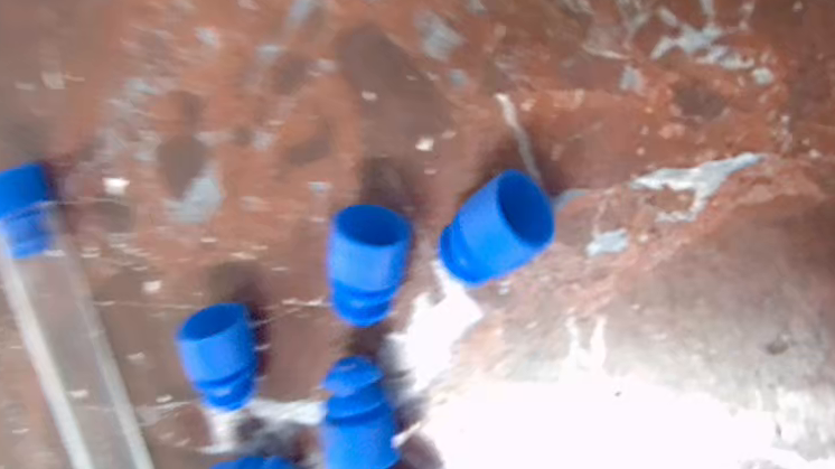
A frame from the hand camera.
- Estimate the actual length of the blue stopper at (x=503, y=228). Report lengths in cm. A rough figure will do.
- 2 centimetres
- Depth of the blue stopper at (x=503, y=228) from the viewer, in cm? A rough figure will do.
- 13 centimetres
